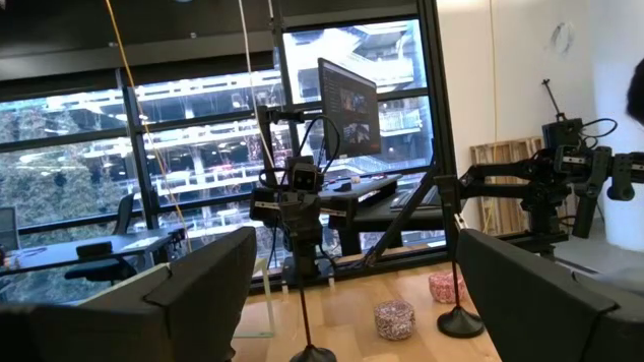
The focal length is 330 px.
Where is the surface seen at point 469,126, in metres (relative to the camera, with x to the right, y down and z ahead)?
(1.452, -0.533, 3.209)

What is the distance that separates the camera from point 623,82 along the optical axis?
2703mm

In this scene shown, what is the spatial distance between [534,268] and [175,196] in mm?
3732

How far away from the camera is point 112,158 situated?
11.111ft

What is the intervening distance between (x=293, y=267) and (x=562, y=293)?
2.625 ft

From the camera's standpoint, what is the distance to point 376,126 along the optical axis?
1.685m

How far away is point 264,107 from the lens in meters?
1.381

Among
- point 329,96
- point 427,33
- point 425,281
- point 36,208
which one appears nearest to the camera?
point 425,281

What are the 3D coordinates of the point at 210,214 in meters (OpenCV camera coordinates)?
(-1.185, 0.353, 3.509)

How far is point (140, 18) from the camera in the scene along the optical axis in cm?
312.8

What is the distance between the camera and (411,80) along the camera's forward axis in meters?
3.485

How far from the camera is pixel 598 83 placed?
2.890 meters

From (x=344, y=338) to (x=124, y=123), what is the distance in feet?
11.850

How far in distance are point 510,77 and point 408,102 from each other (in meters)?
0.983

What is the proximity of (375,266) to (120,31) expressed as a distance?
3506mm

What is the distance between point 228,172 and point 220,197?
28.1 cm

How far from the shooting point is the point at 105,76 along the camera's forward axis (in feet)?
10.748

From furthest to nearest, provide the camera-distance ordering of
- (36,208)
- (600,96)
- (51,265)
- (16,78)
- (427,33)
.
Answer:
(36,208)
(16,78)
(600,96)
(51,265)
(427,33)

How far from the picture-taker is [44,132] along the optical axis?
3316mm

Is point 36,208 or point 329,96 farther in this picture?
point 36,208

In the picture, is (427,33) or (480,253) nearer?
(480,253)

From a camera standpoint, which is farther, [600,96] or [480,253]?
[600,96]

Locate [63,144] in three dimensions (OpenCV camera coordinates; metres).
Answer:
(-2.631, -0.366, 3.340)
